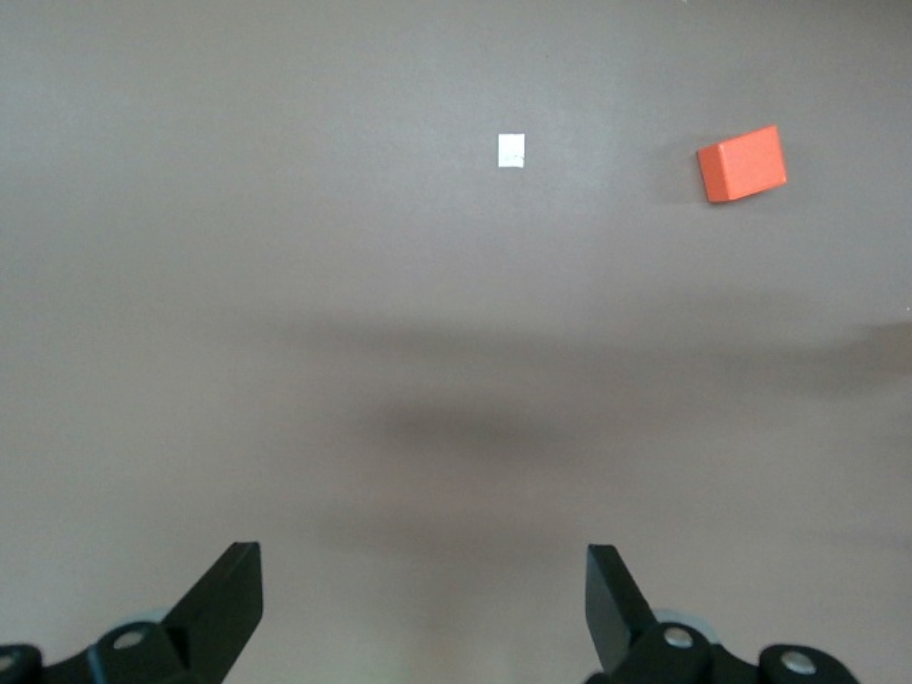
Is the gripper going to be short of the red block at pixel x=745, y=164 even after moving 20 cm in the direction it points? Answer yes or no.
Yes.
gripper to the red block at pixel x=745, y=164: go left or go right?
Right.
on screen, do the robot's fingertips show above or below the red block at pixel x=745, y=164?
Below.
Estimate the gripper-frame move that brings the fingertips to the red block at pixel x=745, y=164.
25.0 cm to the right, then 19.0 cm up, then 31.6 cm forward.
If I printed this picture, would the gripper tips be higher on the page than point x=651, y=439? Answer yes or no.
No.
